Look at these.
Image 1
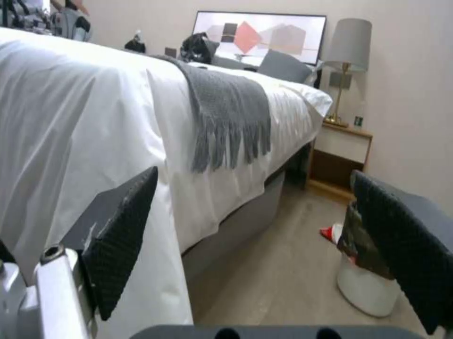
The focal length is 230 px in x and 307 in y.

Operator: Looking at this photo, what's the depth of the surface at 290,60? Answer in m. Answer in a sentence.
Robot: Seen from the camera, the surface at 290,60 lies at a depth of 1.820 meters.
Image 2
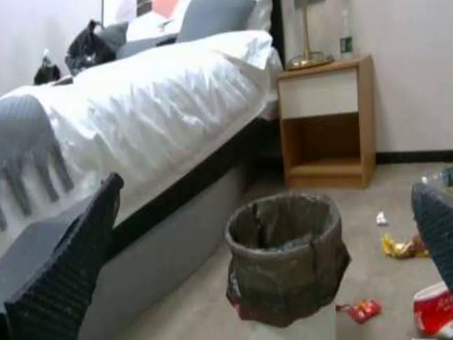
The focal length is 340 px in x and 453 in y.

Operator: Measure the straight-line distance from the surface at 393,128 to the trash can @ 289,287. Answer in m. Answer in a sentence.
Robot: The distance separating the surface at 393,128 and the trash can @ 289,287 is roughly 1.355 meters.
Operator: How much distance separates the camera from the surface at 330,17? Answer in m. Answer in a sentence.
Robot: The image puts the surface at 330,17 at a depth of 1.773 meters.
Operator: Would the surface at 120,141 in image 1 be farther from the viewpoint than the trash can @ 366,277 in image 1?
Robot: no
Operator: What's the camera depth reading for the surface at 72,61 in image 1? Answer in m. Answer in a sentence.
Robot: Along the camera's viewing axis, the surface at 72,61 in image 1 is 0.388 meters out.
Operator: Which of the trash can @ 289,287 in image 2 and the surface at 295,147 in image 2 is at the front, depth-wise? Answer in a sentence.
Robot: Between the trash can @ 289,287 in image 2 and the surface at 295,147 in image 2, the lens is nearest to the trash can @ 289,287 in image 2.
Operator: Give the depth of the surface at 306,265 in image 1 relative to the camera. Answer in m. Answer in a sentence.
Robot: The surface at 306,265 in image 1 has a depth from the camera of 1.033 meters.
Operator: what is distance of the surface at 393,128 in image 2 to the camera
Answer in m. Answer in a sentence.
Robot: The surface at 393,128 in image 2 sits 1.725 meters from the camera.
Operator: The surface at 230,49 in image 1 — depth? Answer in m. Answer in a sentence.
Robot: The range from the camera to the surface at 230,49 in image 1 is 2.253 meters.
